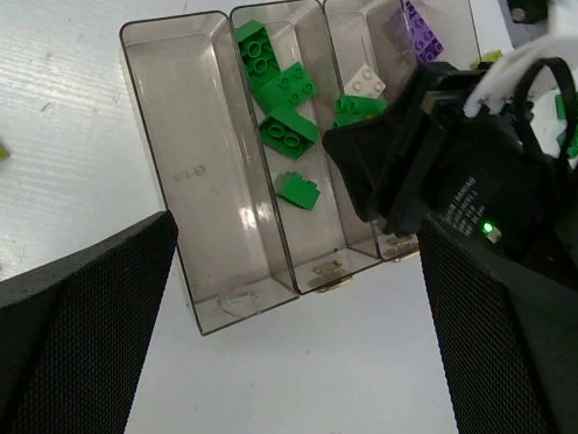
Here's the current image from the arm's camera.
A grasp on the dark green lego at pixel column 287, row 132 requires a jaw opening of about 46 mm.
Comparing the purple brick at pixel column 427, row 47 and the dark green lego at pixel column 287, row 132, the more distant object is the purple brick.
